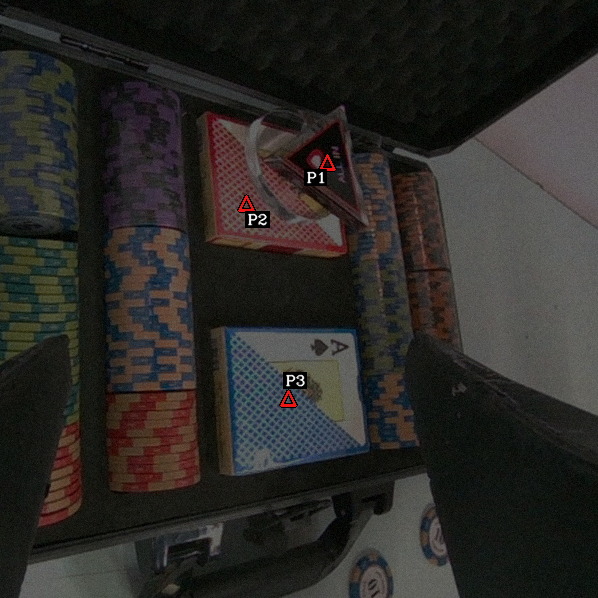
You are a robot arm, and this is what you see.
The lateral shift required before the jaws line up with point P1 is 0.047 m to the right.
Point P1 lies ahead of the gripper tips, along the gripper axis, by 0.163 m.
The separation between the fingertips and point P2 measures 0.150 m.
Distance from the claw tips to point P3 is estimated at 0.134 m.
